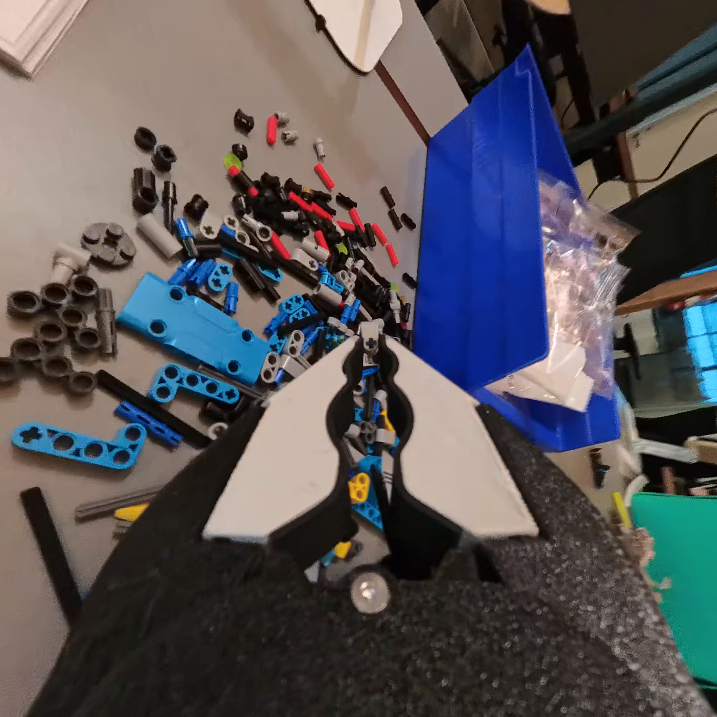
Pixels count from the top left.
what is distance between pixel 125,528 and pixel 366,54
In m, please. That's roughly 0.356 m.
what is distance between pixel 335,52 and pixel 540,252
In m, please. That's roughly 0.214 m.
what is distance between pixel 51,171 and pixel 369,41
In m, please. That's roughly 0.282 m.
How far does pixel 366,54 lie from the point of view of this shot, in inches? 11.3 in.
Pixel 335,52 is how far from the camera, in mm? 264 mm from the camera.
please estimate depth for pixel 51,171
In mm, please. Approximately 127 mm.
